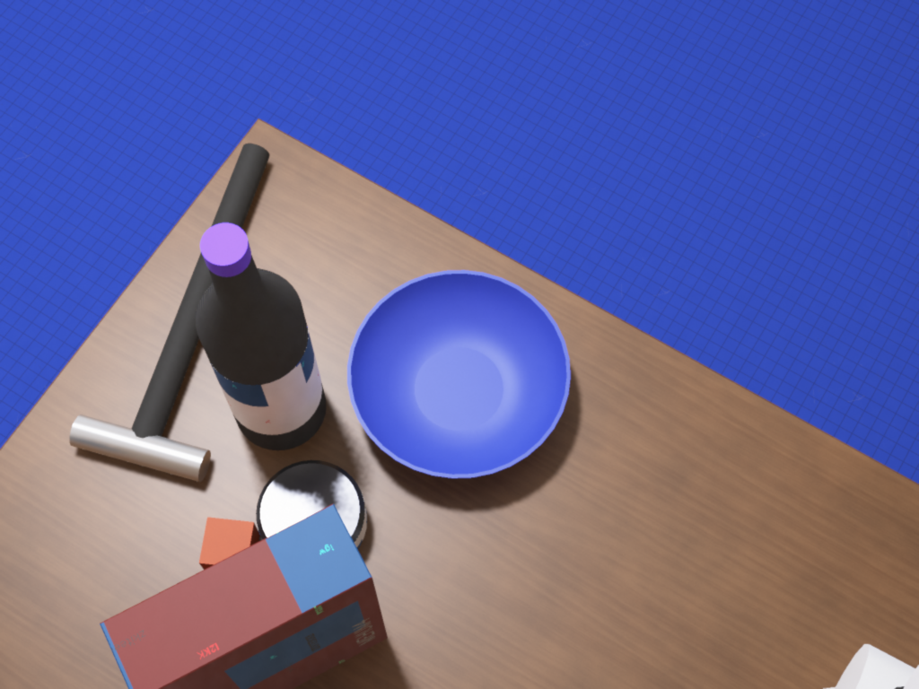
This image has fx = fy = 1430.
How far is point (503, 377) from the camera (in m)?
1.186
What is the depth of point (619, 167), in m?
2.308
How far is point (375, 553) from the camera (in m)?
1.133
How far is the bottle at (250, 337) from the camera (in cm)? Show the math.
Actual size ≈ 7.3 cm
Endpoints: (207, 356), (303, 315)
Size in the image = √((303 − 207)² + (356 − 315)²) = 104 px
Distance from the camera = focal length × actual size ÷ size in the image = 1430 × 7.3 ÷ 104 = 100.4 cm
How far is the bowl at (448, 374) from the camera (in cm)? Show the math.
Actual size ≈ 17.9 cm
Endpoints: (347, 374), (570, 374)
Size in the image = 570 − 347 = 223 px
Distance from the camera = focal length × actual size ÷ size in the image = 1430 × 17.9 ÷ 223 = 114.8 cm
